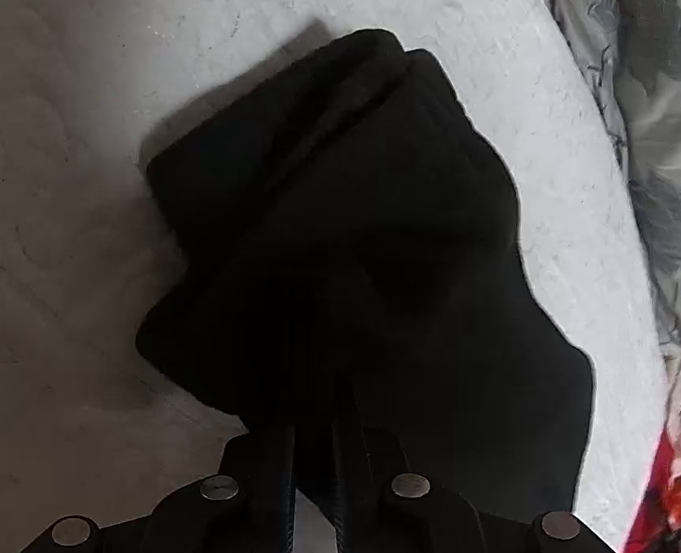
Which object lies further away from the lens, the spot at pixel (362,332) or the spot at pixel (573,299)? The spot at pixel (573,299)
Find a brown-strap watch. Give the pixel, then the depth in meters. Not in the image
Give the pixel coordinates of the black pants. (366,235)
